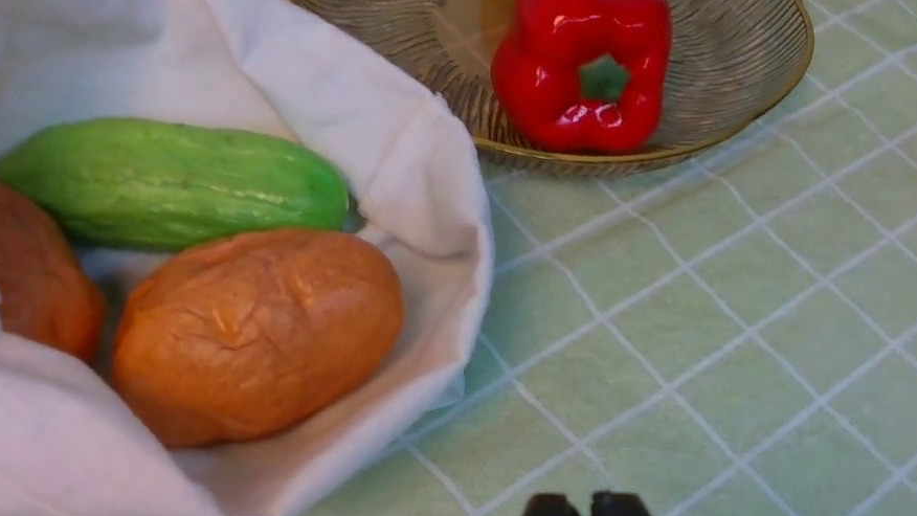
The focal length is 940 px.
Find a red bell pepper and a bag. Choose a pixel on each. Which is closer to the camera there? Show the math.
Red bell pepper: pixel (585, 51), depth ≈ 38.5 cm
Bag: pixel (59, 30), depth ≈ 31.7 cm
Comparison: 31.7 < 38.5
Answer: bag
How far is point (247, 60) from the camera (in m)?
0.335
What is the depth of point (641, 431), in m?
0.356
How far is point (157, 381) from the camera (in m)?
0.277
